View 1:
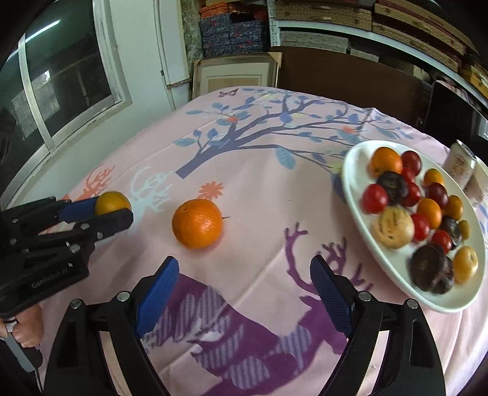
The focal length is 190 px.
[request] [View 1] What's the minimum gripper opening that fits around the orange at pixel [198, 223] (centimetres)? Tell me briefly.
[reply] The orange at pixel [198, 223] measures 4.5 cm across.
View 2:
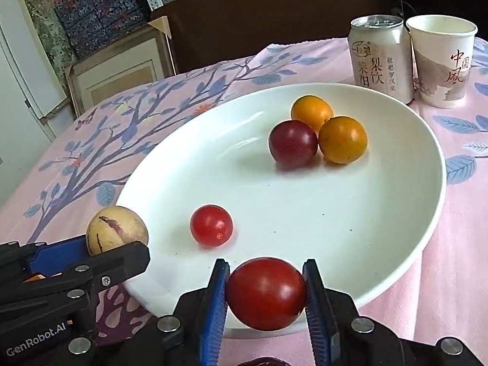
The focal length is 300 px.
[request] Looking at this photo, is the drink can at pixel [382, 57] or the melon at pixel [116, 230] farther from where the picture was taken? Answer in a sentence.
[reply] Given the drink can at pixel [382, 57] and the melon at pixel [116, 230], the farther one from the lens is the drink can.
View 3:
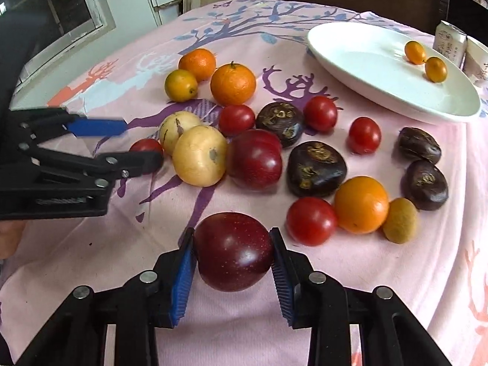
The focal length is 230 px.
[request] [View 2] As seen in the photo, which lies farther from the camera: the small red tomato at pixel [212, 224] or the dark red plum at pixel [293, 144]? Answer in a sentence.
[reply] Of the small red tomato at pixel [212, 224] and the dark red plum at pixel [293, 144], the more distant from the viewpoint is the dark red plum.
